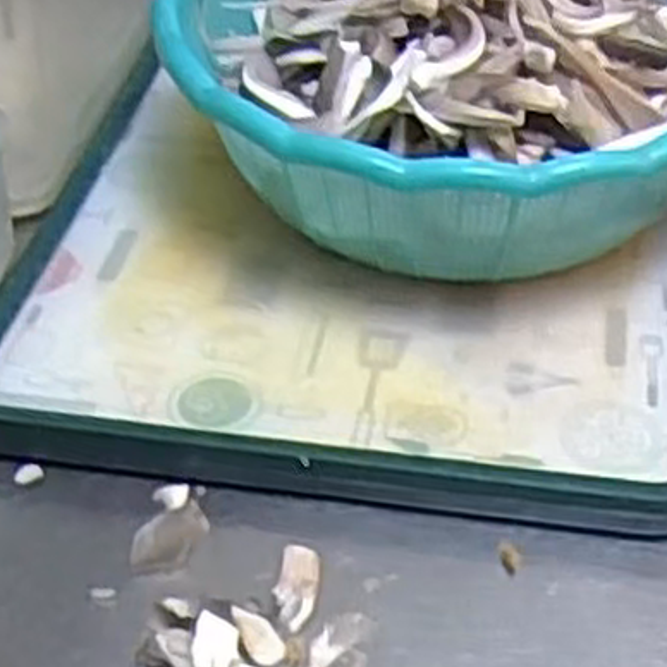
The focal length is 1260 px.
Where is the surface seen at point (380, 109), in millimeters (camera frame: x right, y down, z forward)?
(22, -103, 583)

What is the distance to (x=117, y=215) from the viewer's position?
69.7 cm

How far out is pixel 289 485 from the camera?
1.830 ft

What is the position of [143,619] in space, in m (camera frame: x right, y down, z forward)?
(-0.075, 0.114, 0.508)

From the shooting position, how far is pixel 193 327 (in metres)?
0.620

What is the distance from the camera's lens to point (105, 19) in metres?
0.856

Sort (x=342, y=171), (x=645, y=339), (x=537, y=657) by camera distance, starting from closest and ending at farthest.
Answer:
(x=537, y=657), (x=342, y=171), (x=645, y=339)

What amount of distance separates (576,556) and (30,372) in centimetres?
26.3

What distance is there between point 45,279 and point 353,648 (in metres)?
0.262

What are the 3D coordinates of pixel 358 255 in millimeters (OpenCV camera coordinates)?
(13, -39, 639)

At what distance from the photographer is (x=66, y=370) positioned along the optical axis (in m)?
0.596

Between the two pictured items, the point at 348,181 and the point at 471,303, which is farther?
the point at 471,303

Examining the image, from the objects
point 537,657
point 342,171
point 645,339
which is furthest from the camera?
point 645,339

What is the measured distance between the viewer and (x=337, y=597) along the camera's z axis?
0.522 metres

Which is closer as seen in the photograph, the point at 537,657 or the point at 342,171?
the point at 537,657

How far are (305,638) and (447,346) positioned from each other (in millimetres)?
169

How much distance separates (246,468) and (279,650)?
9.1 cm

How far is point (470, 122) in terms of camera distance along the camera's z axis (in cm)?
58.5

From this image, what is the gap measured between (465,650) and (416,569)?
46 mm

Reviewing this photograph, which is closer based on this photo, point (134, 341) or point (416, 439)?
point (416, 439)

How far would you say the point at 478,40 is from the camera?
0.616m

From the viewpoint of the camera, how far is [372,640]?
0.504 meters

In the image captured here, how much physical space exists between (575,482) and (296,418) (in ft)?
0.418
